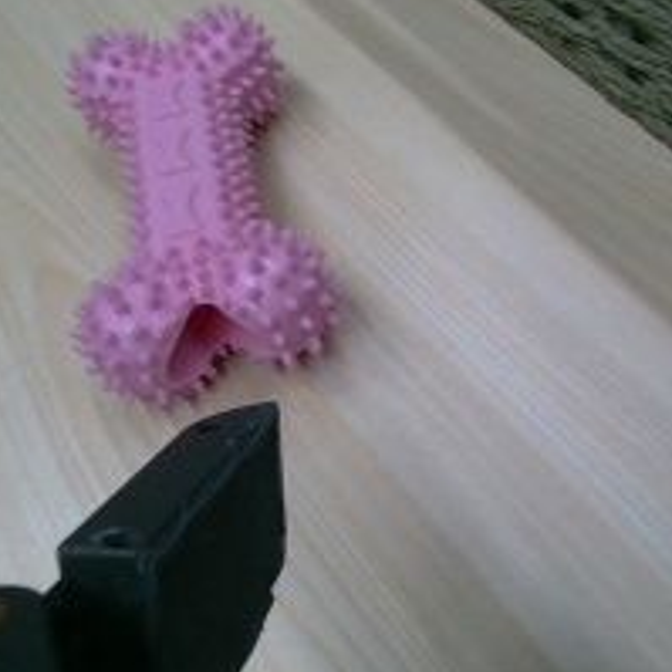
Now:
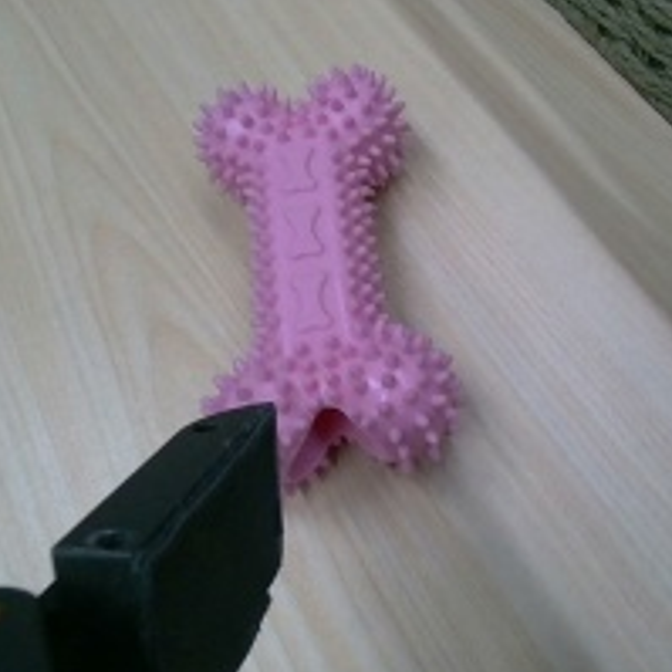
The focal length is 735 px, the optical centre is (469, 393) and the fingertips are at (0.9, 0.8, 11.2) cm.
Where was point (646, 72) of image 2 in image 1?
out of view
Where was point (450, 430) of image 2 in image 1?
[330, 323]
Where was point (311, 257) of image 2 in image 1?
[180, 172]
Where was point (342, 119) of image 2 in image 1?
[209, 52]
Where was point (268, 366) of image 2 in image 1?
[139, 271]
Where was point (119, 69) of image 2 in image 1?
[1, 48]
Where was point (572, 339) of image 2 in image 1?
[453, 239]
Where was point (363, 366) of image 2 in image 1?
[231, 259]
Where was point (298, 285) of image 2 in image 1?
[168, 197]
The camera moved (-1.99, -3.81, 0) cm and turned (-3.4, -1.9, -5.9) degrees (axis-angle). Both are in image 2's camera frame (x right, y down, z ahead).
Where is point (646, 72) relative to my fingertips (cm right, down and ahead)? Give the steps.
Same point in image 1: out of view, so can't triangulate
Depth by eye ~ 22.0 cm
Right of the camera = (x - centre x) * depth / focal length = (646 - 469) * 22.0 / 735 = 5.3 cm
Down from the camera = (y - centre y) * depth / focal length = (72 - 393) * 22.0 / 735 = -9.6 cm
From the fingertips = (right, down, depth) - fingertips = (5.3, -9.6, 22.0) - (0.9, 0.8, 11.2) = (4.4, -10.4, 10.8) cm
Would the fingertips close on that exact spot? no
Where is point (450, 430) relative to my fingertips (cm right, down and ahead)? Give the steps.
Same point in image 1: (330, 323)
Lens distortion: small
Without the rotation = (330, 323) rotated by (3.4, 1.9, 5.9) degrees = (364, 267)
Disparity in y = 267 - 430 = -163 px
Pixels from centre = 267 - 393 = -126 px
Depth = (focal length * move down - pixels from centre * move ahead) / disparity = (735 * (-3.81) - (-126) * 0) / (-163) = (-2800.35 - 0) / (-163) = -2800.35 / (-163) = 17.2 cm
Right of the camera = (x - centre x) * depth / focal length = (450 - 469) * 17.2 / 735 = -0.4 cm
Down from the camera = (y - centre y) * depth / focal length = (430 - 393) * 17.2 / 735 = 0.9 cm
From the fingertips = (right, down, depth) - fingertips = (-0.4, 0.9, 17.2) - (0.9, 0.8, 11.2) = (-1.3, 0.1, 6.0) cm
Would the fingertips close on that exact spot? no
